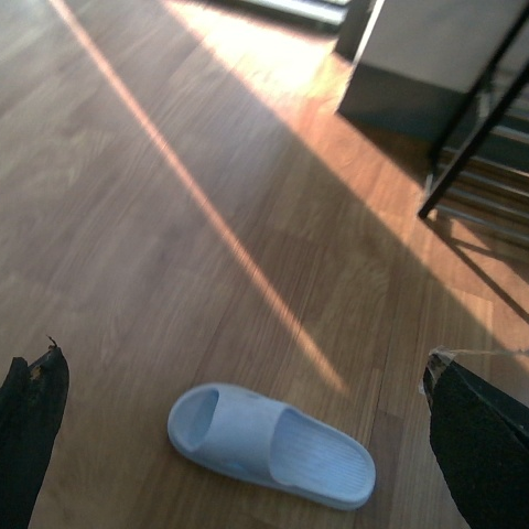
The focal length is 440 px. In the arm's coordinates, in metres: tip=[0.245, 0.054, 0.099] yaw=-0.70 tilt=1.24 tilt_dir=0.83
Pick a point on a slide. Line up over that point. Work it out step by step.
Slide: at (270, 443)
Spot straight below the gripper: below the picture
Error right in the picture ≈ 0.117 m
Error up in the picture ≈ 0.119 m
Picture right, in the arm's axes = (cos(yaw), sin(yaw)) = (cos(-0.70), sin(-0.70)) = (0.765, -0.644)
Picture up, in the arm's axes = (-sin(yaw), cos(yaw)) = (0.644, 0.765)
Move = error right × picture right + error up × picture up = 0.117 × (0.765, -0.644) + 0.119 × (0.644, 0.765) = (0.166, 0.016) m
New position = tip + move = (0.245, 0.054) + (0.166, 0.016) = (0.411, 0.070) m
Length of the move = √(0.166² + 0.016²) = 0.167 m
Already lined up (within 0.02 m)? 0.167 ≥ 0.02, so no
